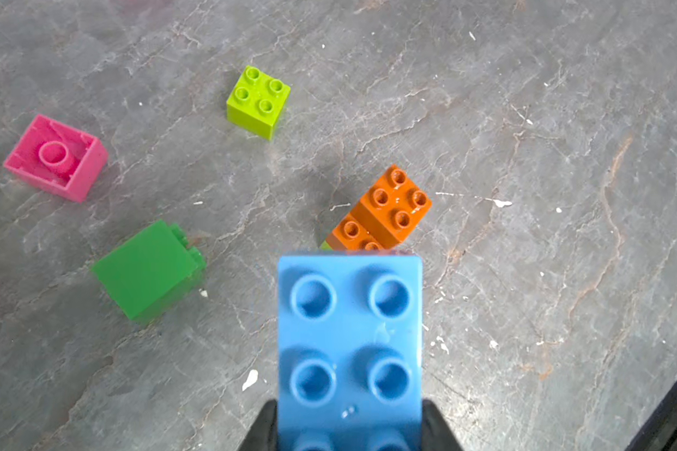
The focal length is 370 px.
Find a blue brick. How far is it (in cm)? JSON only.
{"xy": [349, 299], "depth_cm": 8.1}
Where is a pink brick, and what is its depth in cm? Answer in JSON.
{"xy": [59, 158], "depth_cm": 20.2}
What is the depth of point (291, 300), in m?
0.079
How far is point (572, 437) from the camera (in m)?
0.257
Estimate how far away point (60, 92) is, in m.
0.223
